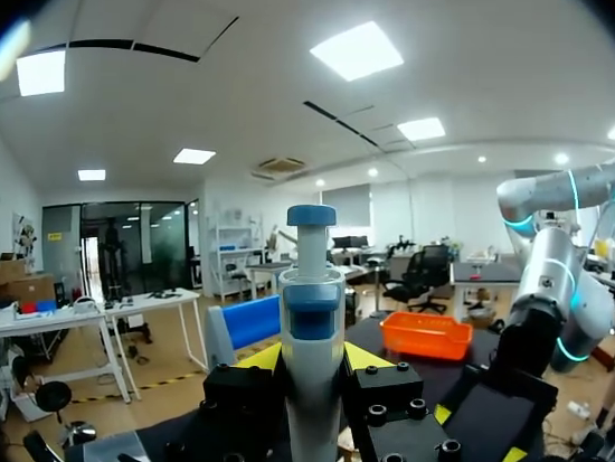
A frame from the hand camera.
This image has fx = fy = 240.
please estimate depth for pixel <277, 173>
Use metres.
5.140

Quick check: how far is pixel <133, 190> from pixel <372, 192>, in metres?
6.024

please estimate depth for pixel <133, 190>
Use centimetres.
461.2

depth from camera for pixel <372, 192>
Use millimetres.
5894

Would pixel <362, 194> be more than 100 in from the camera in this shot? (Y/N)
Y.

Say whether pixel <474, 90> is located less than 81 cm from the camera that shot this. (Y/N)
N.

